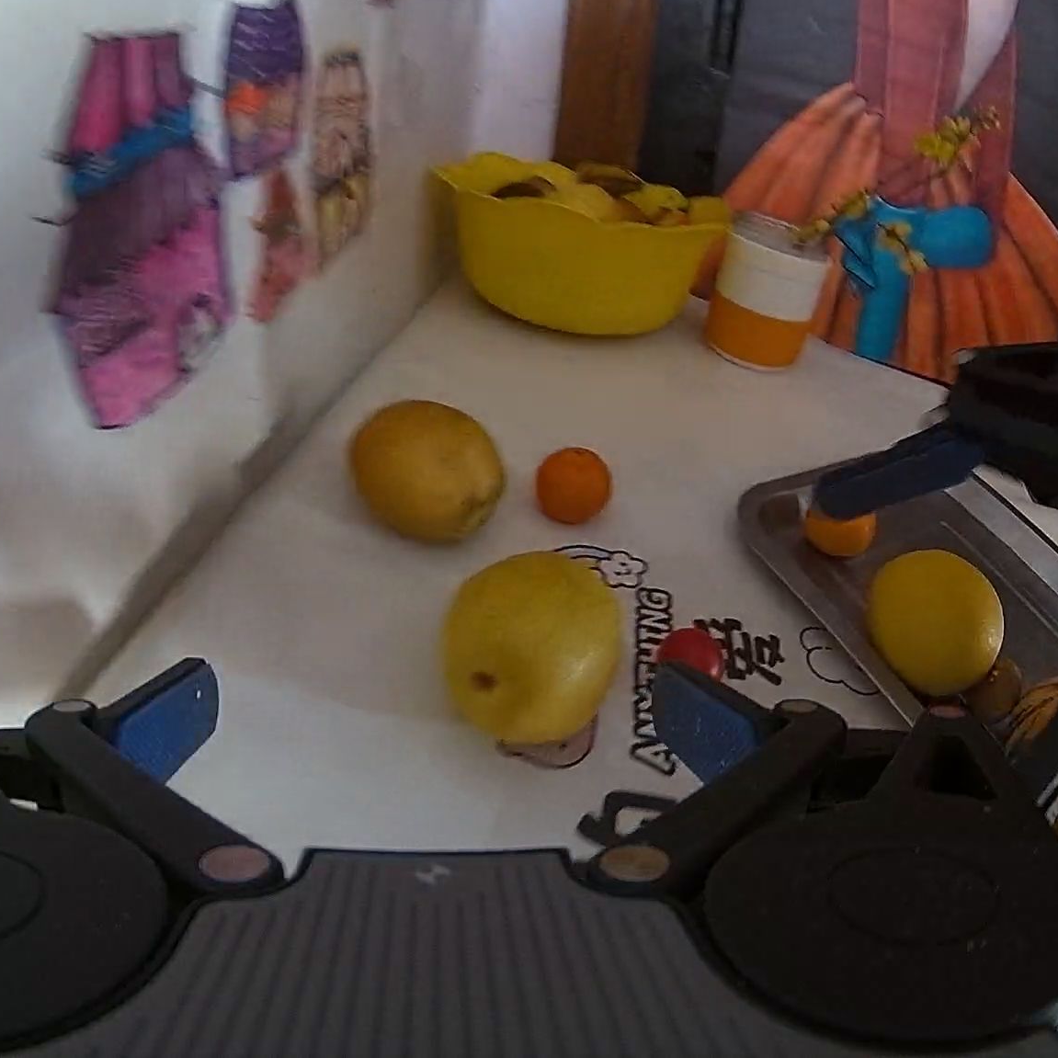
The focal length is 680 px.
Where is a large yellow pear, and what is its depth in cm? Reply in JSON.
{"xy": [533, 628], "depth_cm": 17.6}
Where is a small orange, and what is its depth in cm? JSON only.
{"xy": [574, 483], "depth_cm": 27.9}
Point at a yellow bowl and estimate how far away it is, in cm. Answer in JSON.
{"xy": [559, 267], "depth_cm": 40.3}
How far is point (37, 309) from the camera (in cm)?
13.9
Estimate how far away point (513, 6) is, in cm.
46.3
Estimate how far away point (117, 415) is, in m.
0.177
